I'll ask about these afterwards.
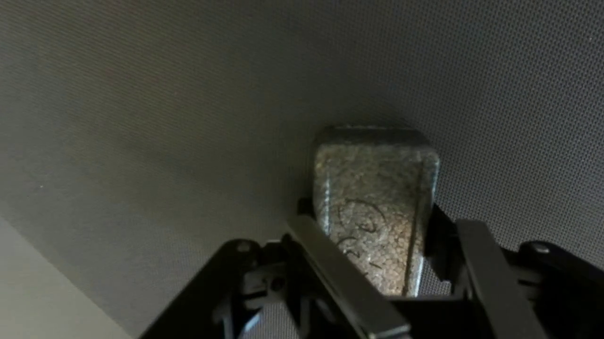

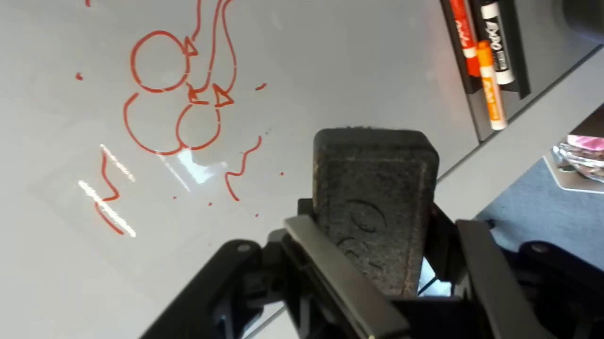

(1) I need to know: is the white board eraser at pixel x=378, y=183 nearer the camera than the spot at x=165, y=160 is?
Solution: yes
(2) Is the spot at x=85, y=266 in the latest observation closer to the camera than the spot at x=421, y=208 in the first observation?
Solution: no
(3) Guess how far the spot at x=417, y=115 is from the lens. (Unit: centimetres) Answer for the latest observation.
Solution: about 44.2 cm
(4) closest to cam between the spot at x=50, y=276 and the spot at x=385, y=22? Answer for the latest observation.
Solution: the spot at x=50, y=276
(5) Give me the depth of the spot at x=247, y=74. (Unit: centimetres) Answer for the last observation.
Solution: about 34.1 cm
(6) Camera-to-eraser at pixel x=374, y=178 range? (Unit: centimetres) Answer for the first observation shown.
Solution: about 13.5 cm
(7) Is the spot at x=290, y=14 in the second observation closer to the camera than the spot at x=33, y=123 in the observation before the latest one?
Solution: no
